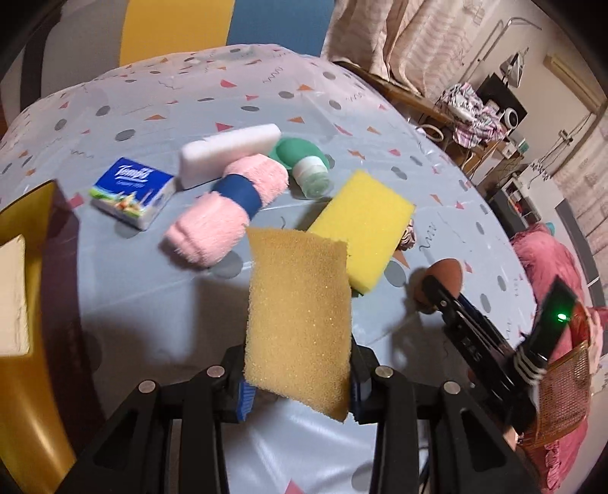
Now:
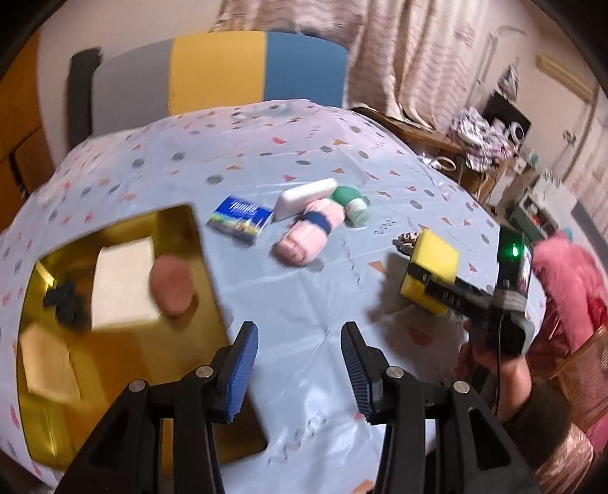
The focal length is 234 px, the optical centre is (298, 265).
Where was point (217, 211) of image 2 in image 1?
[97, 182]
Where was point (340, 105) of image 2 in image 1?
[317, 56]
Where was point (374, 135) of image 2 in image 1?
[352, 85]
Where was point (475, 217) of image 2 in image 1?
[469, 200]
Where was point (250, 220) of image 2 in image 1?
[133, 195]
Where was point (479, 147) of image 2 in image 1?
[469, 123]
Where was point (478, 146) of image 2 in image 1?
[468, 122]
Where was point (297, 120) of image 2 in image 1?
[256, 62]
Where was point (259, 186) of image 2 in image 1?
[176, 140]
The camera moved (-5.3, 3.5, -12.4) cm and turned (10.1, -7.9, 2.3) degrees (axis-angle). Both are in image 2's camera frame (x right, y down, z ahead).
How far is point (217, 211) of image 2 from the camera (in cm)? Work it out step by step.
Same point in image 1: (97, 182)
Lens distortion: too large to triangulate
Estimated depth ≈ 30.4 cm
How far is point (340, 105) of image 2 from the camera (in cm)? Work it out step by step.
Same point in image 1: (317, 56)
Lens distortion: too large to triangulate
Estimated depth ≈ 89.5 cm
